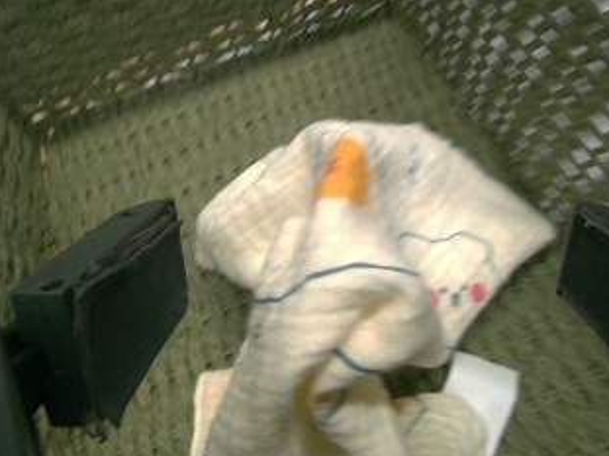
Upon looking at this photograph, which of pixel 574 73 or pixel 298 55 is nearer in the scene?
pixel 574 73

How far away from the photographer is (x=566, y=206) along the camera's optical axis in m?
0.185

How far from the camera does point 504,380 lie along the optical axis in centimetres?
15.8

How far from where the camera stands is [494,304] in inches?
7.57

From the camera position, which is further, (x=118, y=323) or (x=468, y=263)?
(x=468, y=263)

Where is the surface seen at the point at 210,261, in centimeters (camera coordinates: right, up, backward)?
(-4.4, -1.6, -20.7)

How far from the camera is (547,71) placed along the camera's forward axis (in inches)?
6.59

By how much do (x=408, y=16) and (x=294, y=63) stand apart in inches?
3.13

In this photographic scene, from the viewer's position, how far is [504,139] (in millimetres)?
215

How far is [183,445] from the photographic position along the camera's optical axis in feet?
0.626

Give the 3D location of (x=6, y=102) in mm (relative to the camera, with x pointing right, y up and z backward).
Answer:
(-170, 72, -257)

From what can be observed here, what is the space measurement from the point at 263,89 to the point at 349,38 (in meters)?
0.069

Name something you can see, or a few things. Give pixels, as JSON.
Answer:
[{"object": "cloth", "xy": [361, 278]}]

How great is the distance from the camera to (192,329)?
0.214m

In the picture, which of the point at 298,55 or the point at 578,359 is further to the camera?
the point at 298,55

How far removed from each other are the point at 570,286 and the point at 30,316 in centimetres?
10.2

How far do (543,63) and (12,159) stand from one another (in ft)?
0.885

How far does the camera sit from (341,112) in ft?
0.838
